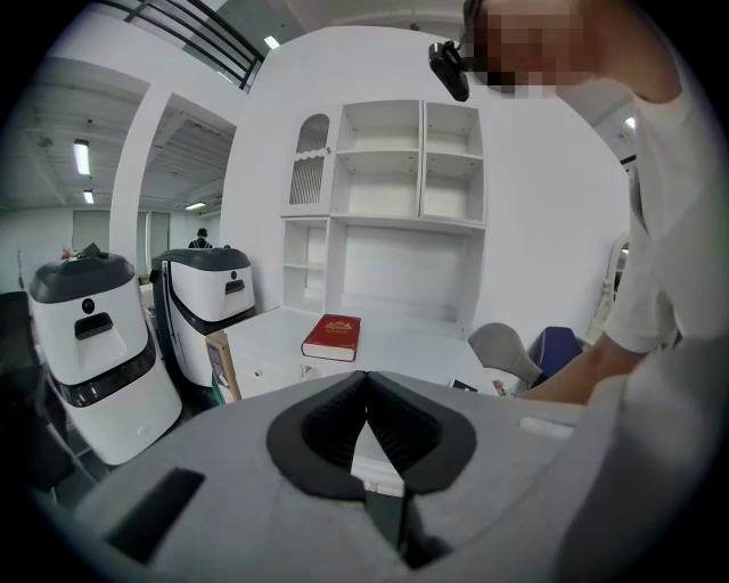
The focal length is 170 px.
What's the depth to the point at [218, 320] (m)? 0.781 metres.
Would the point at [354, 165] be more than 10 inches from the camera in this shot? Yes.
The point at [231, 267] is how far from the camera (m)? 0.868 metres.
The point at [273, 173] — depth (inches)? 40.9 inches.
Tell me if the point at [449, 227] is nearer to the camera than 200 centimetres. Yes.
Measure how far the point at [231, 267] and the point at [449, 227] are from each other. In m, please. 1.195 metres.
